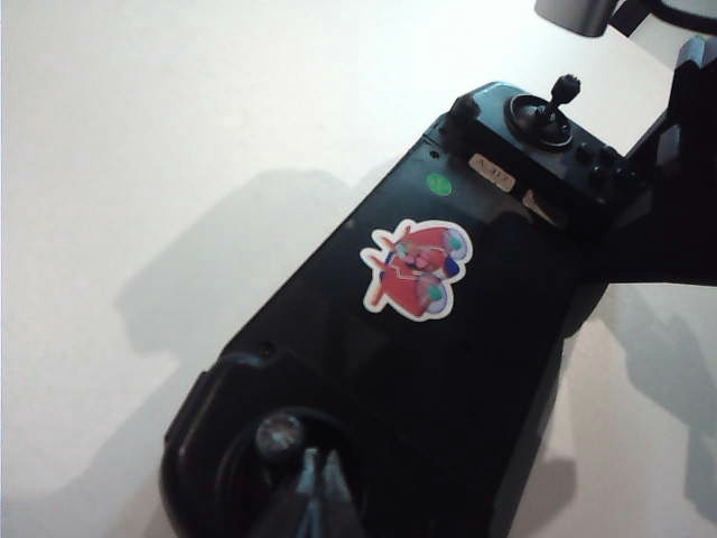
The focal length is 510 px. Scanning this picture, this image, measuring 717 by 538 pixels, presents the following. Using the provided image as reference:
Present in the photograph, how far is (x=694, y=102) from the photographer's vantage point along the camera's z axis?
0.575 ft

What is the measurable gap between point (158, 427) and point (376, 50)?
207 millimetres

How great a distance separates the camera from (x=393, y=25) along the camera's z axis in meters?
0.279

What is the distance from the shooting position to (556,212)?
19.8 centimetres

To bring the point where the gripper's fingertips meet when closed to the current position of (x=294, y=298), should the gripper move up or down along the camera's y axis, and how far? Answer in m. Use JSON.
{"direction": "up", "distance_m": 0.030}

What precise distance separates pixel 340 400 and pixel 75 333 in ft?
0.258

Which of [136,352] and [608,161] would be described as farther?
[608,161]

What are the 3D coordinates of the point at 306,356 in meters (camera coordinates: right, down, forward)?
(-0.016, 0.023, 0.134)

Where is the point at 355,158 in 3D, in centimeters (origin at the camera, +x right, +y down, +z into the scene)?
(-0.5, -4.8, 21.8)

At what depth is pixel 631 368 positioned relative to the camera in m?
0.216

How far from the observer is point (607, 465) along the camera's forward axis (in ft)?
0.612

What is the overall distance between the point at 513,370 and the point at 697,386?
12.6 cm

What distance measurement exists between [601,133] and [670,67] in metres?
0.150

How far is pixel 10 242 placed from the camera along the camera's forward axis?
14.8 cm

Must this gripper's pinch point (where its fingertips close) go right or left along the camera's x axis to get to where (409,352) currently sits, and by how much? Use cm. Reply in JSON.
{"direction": "right", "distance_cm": 2.1}

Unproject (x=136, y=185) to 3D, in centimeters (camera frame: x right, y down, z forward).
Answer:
(-7.8, -2.9, 17.2)

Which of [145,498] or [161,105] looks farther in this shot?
[161,105]

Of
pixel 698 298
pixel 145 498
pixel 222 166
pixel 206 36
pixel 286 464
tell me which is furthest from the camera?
pixel 698 298

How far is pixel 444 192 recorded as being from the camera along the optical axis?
0.185 m

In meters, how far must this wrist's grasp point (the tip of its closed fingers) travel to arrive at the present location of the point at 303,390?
0.028

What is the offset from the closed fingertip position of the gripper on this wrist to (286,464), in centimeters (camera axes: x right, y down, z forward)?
(-0.8, 0.3, 1.2)

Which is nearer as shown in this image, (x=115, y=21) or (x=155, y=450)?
(x=155, y=450)

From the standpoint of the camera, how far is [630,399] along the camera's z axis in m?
0.207

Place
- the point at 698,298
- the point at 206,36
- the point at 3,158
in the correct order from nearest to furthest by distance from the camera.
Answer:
the point at 3,158, the point at 206,36, the point at 698,298

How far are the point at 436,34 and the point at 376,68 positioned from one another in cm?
6.1

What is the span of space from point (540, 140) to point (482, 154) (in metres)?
0.023

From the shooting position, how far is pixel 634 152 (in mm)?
215
